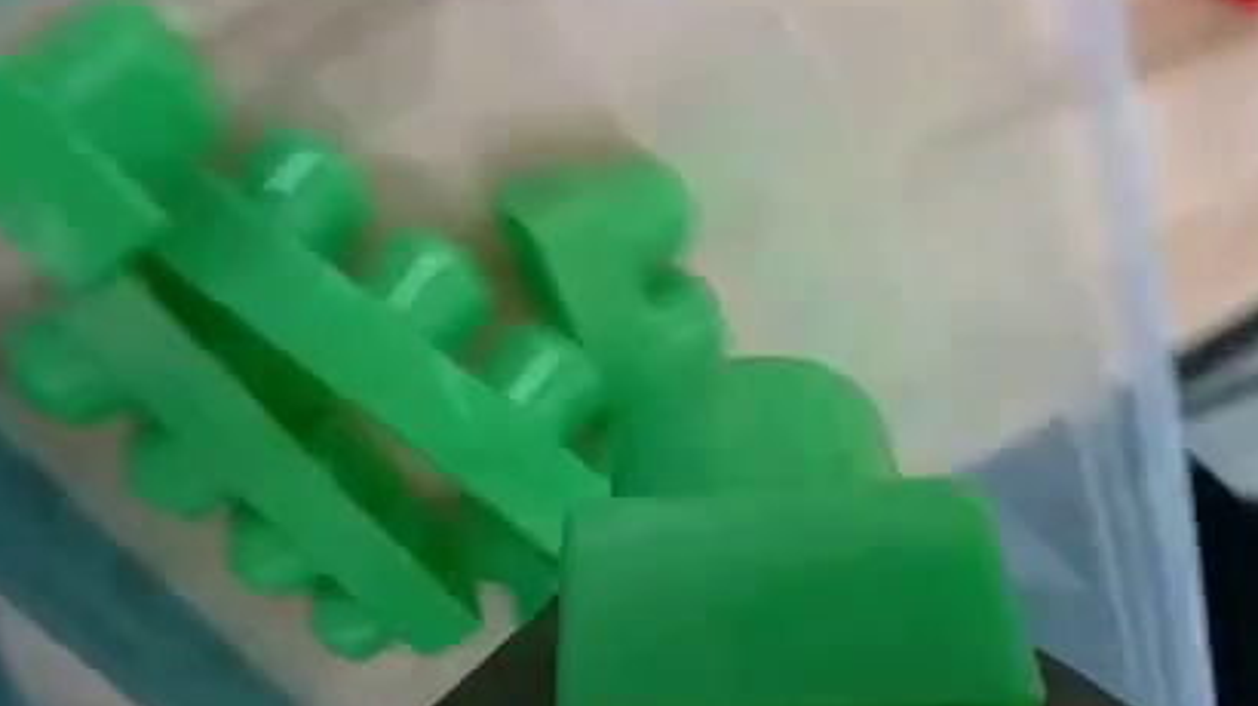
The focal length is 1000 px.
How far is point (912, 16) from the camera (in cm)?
25.4
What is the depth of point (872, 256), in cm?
29.0
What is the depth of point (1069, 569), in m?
0.411
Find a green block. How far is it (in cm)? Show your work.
Location: (477, 425)
Edge pixels: (347, 402), (459, 252)
Apparent size = √((459 − 347)² + (402 − 252)²) = 187 px
Physical size ≈ 3.9 cm
Depth = focal length × physical size ÷ apparent size = 1000 × 3.9 ÷ 187 = 20.9 cm
